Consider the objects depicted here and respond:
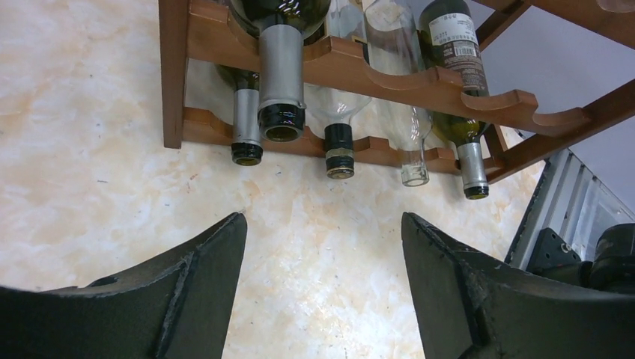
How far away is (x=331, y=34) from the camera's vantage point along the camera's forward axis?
1.134 feet

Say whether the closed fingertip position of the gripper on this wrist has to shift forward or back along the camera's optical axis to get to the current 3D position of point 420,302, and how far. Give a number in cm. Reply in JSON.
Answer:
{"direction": "back", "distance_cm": 2.9}

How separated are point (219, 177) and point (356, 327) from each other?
7.65 inches

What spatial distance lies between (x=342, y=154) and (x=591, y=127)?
0.884 feet

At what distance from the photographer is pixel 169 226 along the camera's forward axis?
0.278m

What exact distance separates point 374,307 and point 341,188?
128 mm

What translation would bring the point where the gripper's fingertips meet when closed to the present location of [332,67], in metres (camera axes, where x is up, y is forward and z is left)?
(0.100, 0.085, -0.007)

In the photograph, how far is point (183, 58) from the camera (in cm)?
20.8

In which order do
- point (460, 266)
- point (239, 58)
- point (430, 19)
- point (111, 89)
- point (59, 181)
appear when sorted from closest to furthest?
point (460, 266) → point (239, 58) → point (59, 181) → point (111, 89) → point (430, 19)

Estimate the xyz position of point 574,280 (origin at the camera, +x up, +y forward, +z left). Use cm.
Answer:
(-11.3, 36.0, -28.4)

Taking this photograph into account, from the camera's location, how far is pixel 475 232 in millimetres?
416

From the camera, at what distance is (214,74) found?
359mm

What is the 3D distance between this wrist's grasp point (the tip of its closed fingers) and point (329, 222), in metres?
0.193

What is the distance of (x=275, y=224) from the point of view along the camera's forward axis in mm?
316

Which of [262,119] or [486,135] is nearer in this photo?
[262,119]

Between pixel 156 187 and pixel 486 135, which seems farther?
pixel 486 135

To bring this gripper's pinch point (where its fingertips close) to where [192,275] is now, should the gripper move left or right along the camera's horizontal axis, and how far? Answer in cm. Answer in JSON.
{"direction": "left", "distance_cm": 3.6}

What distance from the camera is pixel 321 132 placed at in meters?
0.365

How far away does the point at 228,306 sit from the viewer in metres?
0.122

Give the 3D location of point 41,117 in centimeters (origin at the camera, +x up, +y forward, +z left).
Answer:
(5.3, 27.3, 24.0)

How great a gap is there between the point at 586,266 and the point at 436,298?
14.81 inches

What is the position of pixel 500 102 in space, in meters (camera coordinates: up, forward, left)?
(0.073, 0.302, -0.167)

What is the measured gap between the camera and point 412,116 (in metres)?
0.378

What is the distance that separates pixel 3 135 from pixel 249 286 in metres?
0.233

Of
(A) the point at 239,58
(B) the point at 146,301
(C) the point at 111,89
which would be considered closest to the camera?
(B) the point at 146,301

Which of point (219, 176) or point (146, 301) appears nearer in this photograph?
point (146, 301)

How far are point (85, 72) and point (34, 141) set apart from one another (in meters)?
0.082
